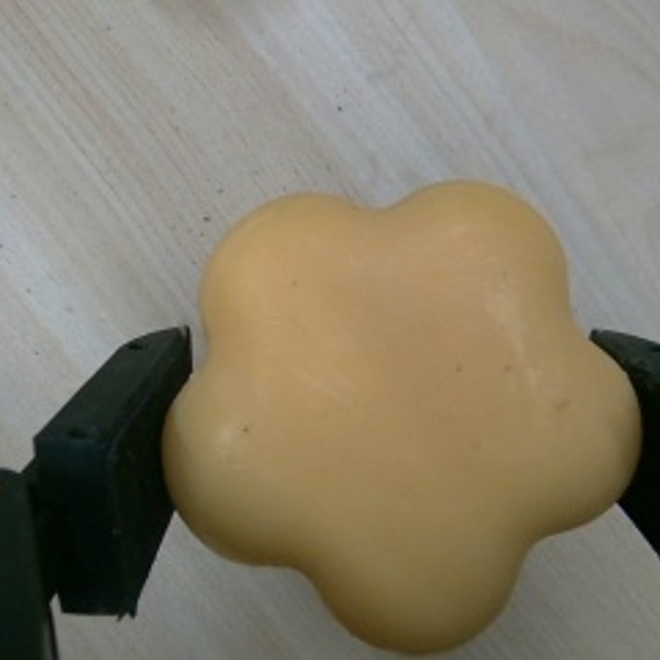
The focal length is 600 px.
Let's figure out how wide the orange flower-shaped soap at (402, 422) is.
2.3in
